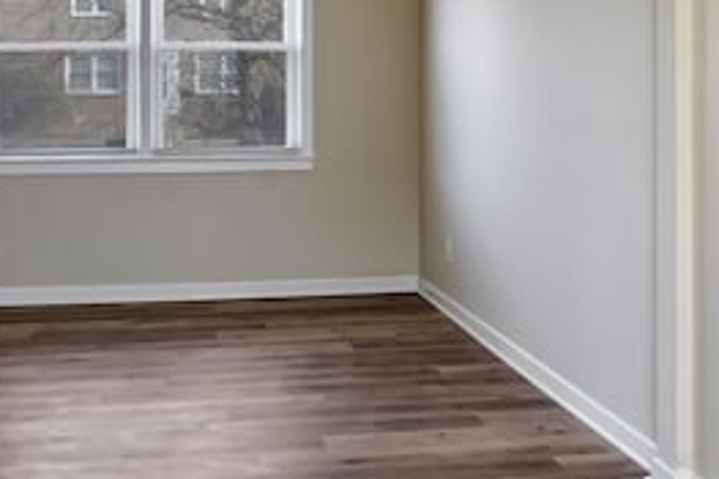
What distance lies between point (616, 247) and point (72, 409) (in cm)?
224

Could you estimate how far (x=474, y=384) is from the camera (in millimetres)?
4542

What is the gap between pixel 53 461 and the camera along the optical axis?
3.62 meters

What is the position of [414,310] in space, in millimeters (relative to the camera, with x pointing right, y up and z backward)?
(322, -402, -5994)

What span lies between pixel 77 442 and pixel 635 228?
2146 millimetres

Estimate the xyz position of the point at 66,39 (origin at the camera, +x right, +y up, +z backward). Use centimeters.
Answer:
(-174, 119, -594)

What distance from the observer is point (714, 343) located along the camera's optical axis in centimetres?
308

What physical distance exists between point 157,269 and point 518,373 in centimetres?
252

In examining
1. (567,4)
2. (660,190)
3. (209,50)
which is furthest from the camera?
(209,50)

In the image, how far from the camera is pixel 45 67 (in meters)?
5.98

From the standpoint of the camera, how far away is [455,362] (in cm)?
489

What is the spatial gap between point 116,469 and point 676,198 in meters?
2.06

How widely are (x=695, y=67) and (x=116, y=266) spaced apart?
406cm

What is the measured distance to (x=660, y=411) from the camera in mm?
3351

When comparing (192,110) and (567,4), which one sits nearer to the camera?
(567,4)

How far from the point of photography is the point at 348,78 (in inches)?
246

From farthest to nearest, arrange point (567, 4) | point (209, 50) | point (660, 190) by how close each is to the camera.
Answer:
point (209, 50) → point (567, 4) → point (660, 190)

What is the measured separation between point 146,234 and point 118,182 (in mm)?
355

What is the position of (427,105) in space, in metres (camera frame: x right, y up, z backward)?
(0.42, 0.83, -6.17)

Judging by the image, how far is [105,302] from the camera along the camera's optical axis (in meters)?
6.16

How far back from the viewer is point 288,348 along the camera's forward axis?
5126 mm

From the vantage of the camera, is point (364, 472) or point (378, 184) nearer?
point (364, 472)

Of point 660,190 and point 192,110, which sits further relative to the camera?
point 192,110
